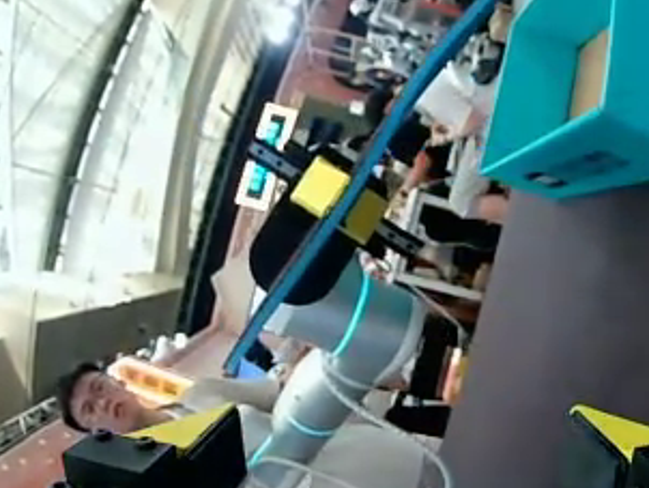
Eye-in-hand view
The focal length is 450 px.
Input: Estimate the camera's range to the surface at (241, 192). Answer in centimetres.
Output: 719.0 centimetres.
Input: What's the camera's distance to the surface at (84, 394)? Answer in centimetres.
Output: 101.4 centimetres.
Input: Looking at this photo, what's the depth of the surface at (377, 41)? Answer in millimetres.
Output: 4593 millimetres.
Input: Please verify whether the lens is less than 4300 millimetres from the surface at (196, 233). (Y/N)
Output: N.
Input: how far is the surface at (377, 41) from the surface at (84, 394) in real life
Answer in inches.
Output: 179.7 inches.
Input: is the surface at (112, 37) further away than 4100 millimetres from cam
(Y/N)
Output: Y.
